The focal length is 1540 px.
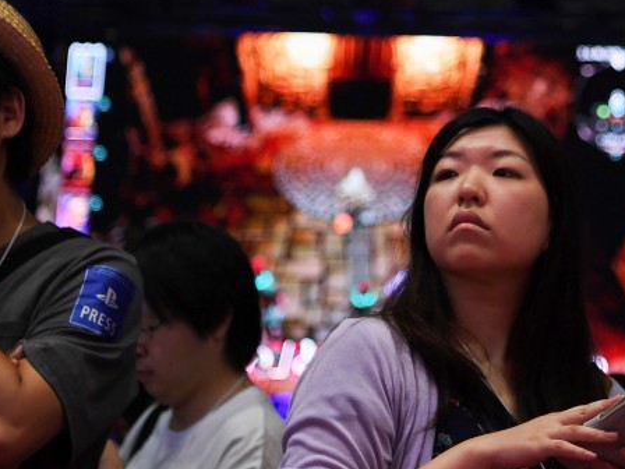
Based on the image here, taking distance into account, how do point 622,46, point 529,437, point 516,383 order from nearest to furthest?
point 529,437
point 516,383
point 622,46

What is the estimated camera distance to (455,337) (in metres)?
2.19

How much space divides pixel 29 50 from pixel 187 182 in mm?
6592

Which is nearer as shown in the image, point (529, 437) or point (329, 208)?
point (529, 437)

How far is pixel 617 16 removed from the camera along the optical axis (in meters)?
8.06

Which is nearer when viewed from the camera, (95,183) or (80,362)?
(80,362)

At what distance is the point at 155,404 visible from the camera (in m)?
3.49

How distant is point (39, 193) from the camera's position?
8994 millimetres

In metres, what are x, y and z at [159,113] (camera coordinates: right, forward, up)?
(-0.89, 9.08, 0.71)

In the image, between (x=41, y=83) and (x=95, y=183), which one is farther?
(x=95, y=183)

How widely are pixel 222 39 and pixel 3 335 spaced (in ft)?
22.9

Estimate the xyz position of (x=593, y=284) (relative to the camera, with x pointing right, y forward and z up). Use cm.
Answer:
(155, 839, -28)

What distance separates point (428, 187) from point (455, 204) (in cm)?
10

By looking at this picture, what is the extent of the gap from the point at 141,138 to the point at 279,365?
1.57 meters

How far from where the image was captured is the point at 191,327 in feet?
10.2

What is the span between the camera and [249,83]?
9089 mm

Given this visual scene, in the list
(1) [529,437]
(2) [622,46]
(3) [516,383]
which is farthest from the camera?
(2) [622,46]

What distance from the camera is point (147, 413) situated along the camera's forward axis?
346 cm

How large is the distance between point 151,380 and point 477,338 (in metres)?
1.06

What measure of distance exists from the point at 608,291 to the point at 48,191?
3.25 m

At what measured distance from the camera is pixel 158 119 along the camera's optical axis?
907cm

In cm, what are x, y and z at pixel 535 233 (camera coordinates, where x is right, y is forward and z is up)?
(33, 224, 0)

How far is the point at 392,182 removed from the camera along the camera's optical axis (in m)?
8.85
